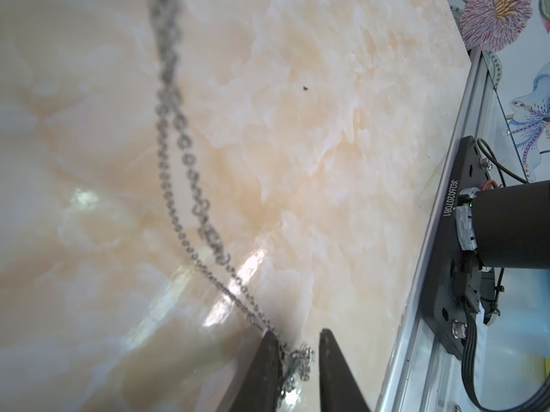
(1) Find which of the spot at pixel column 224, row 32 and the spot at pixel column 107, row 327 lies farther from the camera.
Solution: The spot at pixel column 224, row 32
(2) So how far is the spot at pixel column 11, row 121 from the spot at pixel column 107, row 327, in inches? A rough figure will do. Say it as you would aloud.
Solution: Two inches
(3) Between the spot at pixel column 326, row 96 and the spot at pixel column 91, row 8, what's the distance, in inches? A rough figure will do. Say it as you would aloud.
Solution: Four inches
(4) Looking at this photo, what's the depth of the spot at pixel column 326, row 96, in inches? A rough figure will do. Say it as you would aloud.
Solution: Five inches
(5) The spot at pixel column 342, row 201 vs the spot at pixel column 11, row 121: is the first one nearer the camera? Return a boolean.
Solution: False
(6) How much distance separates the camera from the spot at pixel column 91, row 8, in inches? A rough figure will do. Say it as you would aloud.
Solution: Three inches
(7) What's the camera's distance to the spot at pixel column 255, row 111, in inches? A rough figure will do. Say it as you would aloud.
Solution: Four inches
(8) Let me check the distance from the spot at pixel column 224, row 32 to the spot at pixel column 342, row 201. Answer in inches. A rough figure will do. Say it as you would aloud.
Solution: Four inches
